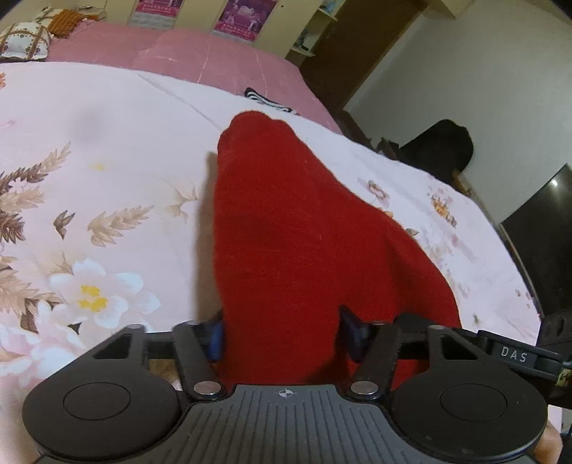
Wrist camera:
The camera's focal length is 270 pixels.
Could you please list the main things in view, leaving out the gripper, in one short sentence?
There is a bunched red cloth on a white flowery cover, with a pink padded surface and a dark chair-like object behind.
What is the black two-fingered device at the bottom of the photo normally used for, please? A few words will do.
Gripping and picking up objects.
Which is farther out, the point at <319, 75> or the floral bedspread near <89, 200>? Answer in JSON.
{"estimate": "point at <319, 75>"}
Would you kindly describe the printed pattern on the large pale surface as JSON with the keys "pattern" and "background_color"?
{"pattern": "flowers and leaves", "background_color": "white"}
